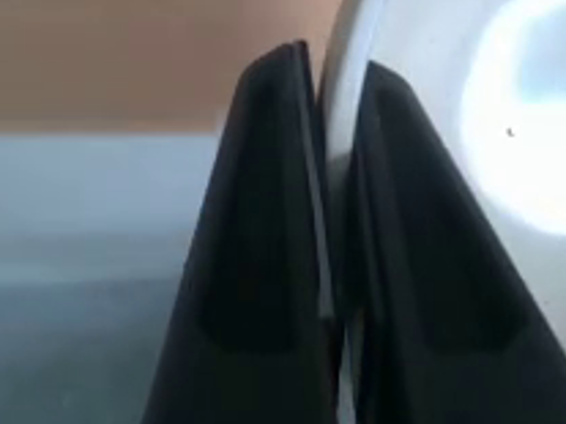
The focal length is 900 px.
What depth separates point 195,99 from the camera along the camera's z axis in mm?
294

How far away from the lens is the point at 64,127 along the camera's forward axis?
11.12 inches

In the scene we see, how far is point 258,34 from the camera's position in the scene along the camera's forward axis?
0.989 ft

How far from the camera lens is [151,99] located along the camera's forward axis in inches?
11.43
